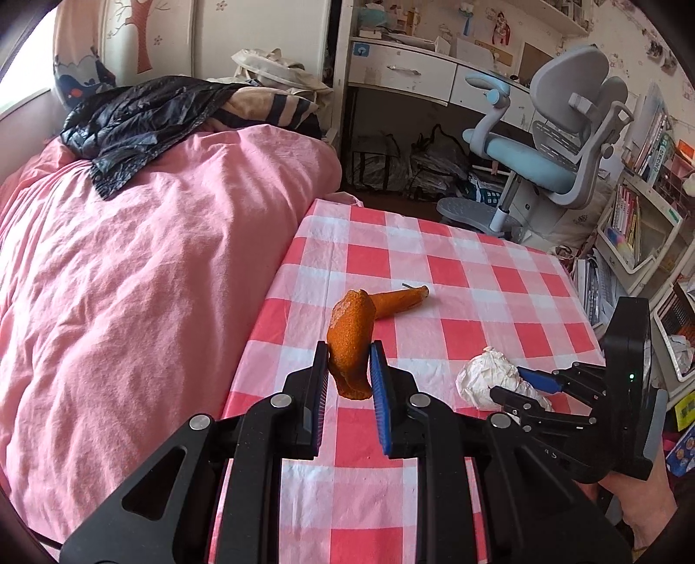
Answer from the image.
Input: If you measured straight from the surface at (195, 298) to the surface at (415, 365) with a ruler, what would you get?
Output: approx. 225 millimetres
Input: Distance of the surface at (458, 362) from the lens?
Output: approx. 257 millimetres
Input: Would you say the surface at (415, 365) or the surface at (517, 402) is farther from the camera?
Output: the surface at (415, 365)
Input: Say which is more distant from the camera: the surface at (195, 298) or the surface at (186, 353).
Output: the surface at (195, 298)
